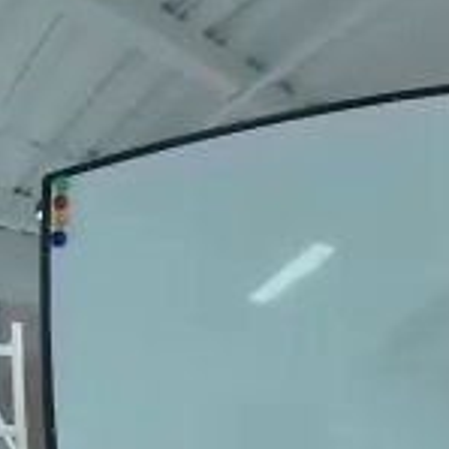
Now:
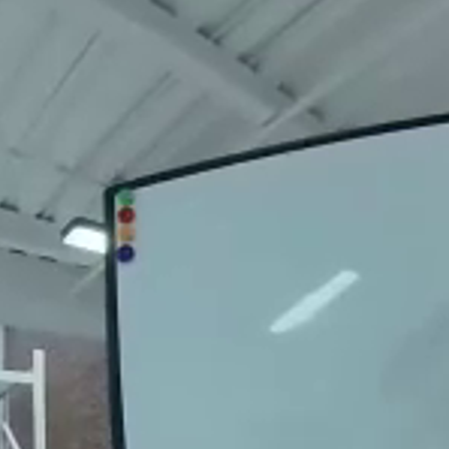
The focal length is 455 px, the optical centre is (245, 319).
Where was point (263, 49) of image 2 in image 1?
[229, 23]
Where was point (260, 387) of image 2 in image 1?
[171, 361]
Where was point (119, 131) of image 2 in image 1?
[90, 107]
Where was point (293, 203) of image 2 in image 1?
[210, 189]
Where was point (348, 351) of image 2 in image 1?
[251, 328]
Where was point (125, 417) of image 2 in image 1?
[55, 388]
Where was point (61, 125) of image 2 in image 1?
[33, 102]
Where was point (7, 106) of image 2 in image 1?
out of view
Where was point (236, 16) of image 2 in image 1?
out of view
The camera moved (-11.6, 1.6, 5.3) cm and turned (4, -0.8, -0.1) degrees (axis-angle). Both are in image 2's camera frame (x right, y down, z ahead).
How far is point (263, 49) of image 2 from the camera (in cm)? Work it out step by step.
Match in image 1: (229, 23)
Lens distortion: too large to triangulate
Depth ~ 176.5 cm
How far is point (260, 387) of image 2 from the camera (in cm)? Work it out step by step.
Match in image 1: (171, 361)
Lens distortion: small
Without the rotation = (171, 361) rotated by (-4, 0.8, 0.1) degrees = (177, 393)
Parallax in x = 177 - 260 = -83 px
Pixels from centre = 177 - 245 = -68 px
Depth = (focal length * move right - pixels from centre * move ahead) / parallax = (455 * (-11.6) - (-68) * 5.3) / (-83) = (-5278 - (-360.4)) / (-83) = -4917.6 / (-83) = 59.2 cm
